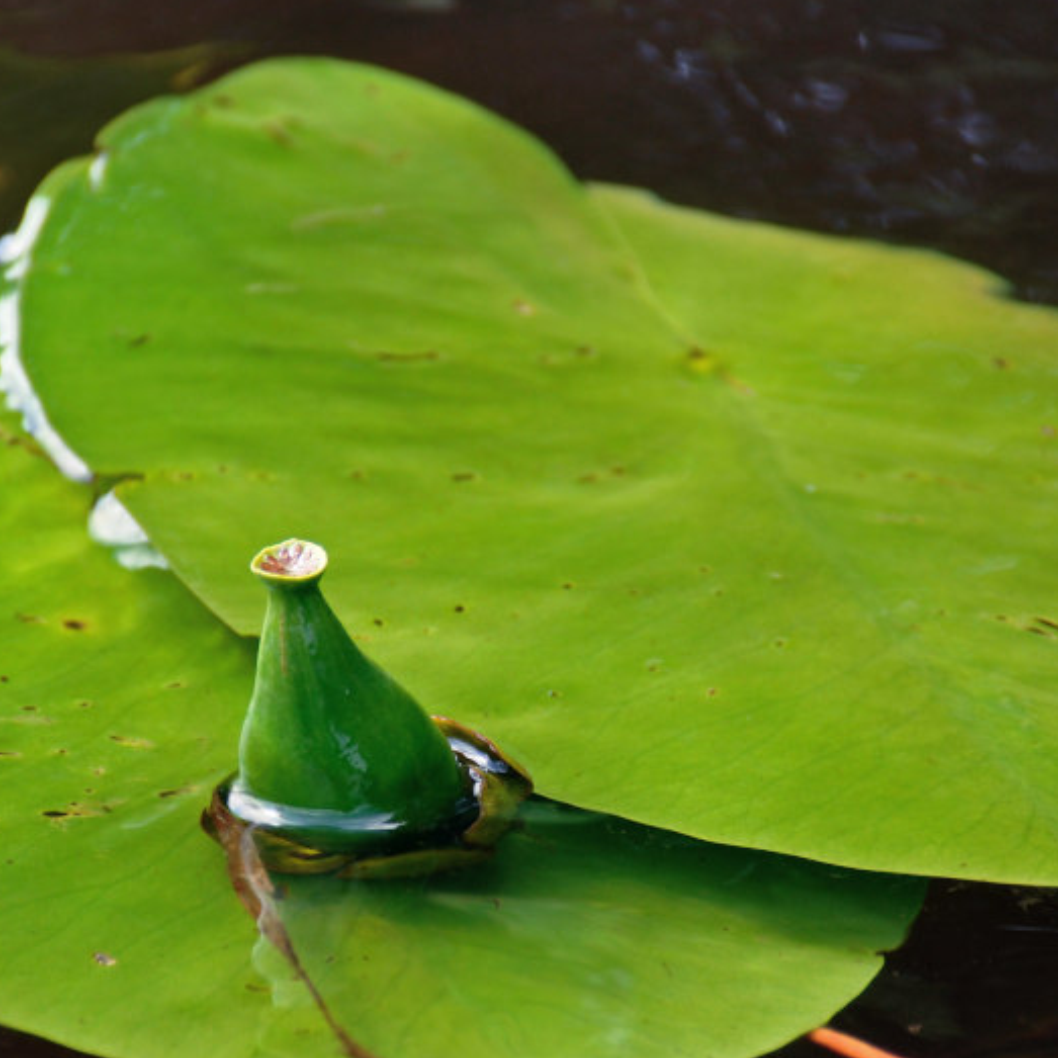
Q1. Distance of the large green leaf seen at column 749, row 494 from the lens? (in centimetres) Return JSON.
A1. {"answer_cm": 40.1}

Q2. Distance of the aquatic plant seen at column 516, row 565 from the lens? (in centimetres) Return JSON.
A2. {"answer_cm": 38.7}

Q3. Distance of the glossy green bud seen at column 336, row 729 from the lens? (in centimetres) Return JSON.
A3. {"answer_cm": 33.5}

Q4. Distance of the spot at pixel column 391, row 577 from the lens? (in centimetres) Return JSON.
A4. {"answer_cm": 38.5}

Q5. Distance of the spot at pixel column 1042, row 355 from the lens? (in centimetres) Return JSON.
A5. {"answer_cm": 45.7}

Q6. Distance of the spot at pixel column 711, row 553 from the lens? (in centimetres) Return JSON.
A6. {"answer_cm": 38.6}

